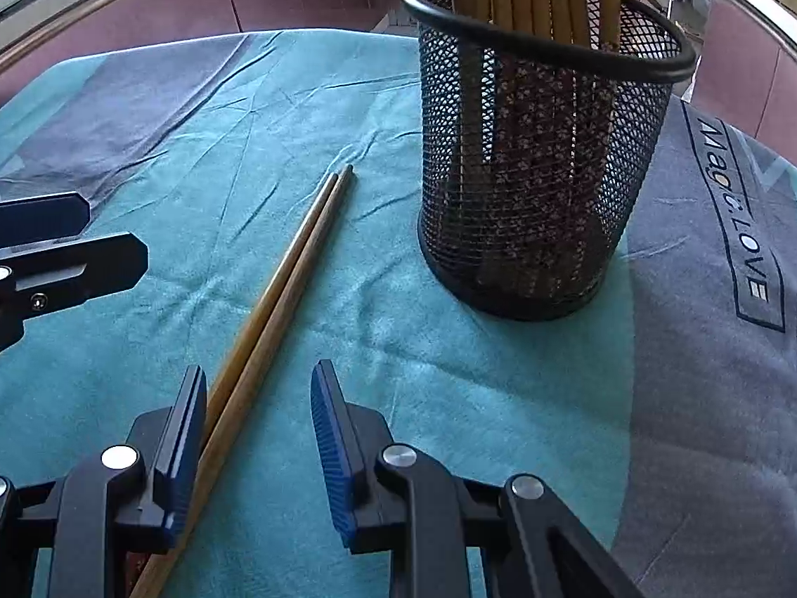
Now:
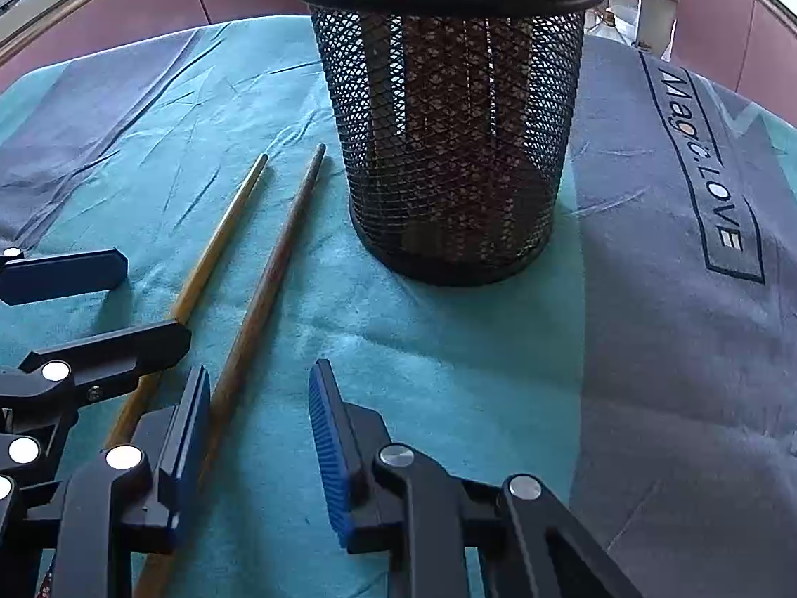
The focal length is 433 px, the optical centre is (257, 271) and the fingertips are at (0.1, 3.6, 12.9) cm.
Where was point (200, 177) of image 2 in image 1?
[259, 188]
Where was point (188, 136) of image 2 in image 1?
[243, 144]
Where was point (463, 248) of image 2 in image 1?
[535, 285]
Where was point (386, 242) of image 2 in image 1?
[461, 273]
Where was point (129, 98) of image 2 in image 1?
[175, 99]
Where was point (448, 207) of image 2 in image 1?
[525, 243]
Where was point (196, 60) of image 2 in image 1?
[247, 66]
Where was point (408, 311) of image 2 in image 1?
[479, 343]
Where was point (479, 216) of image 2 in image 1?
[553, 254]
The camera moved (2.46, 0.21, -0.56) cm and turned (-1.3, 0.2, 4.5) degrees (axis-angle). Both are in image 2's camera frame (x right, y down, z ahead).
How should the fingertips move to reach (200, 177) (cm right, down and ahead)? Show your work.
Match in image 1: (259, 188)
Lens distortion: small
With the camera's turn undone = (259, 188) rotated by (1.3, -0.2, -4.5) degrees = (251, 178)
Parallax in x = 251 - 200 = 51 px
Pixels from centre = 251 - 257 = -6 px
Depth = (focal length * move right - pixels from centre * move ahead) / parallax = (433 * 2.46 - (-6) * (-0.56)) / 51 = (1065.18 - 3.36) / 51 = 1061.82 / 51 = 20.8 cm
Right of the camera = (x - centre x) * depth / focal length = (200 - 257) * 20.8 / 433 = -2.7 cm
Down from the camera = (y - centre y) * depth / focal length = (177 - 271) * 20.8 / 433 = -4.5 cm
Offset = (right, down, depth) - fingertips = (-2.7, -4.5, 20.8) - (0.1, 3.6, 12.9) = (-2.8, -8.1, 7.9) cm
If I closed now, would that point be between the fingertips? no
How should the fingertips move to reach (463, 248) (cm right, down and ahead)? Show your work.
Match in image 1: (535, 285)
Lens distortion: too large to triangulate
Depth ~ 12.4 cm
Right of the camera ~ 6.4 cm
Down from the camera ~ -0.7 cm
Offset = (right, down, depth) - fingertips = (6.4, -0.7, 12.4) - (0.1, 3.6, 12.9) = (6.3, -4.3, -0.5) cm
If I closed now, would that point be between the fingertips? no
